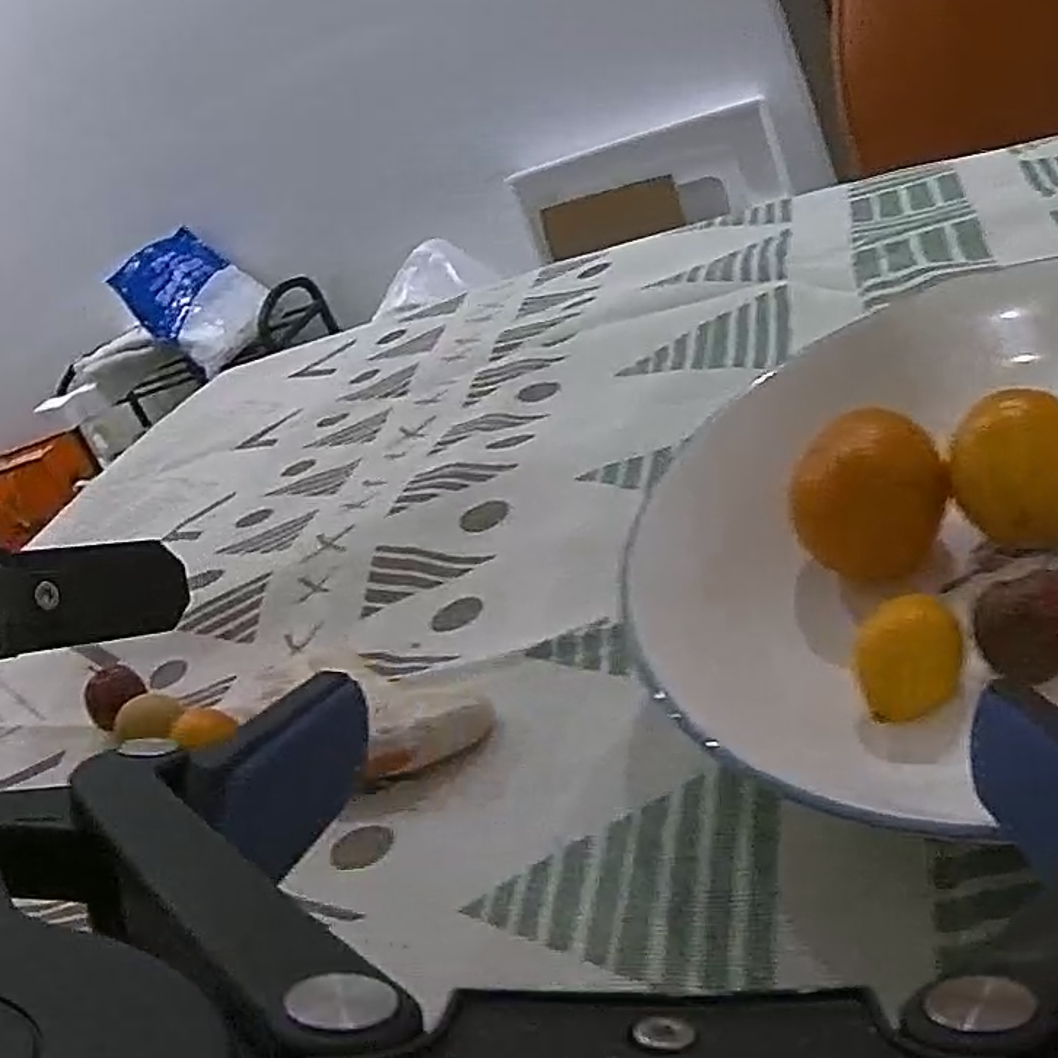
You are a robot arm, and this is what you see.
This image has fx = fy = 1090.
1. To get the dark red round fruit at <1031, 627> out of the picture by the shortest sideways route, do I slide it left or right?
Right.
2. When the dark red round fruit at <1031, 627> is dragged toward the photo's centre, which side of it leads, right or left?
Left.
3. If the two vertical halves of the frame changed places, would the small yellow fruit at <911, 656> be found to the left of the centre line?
Yes.
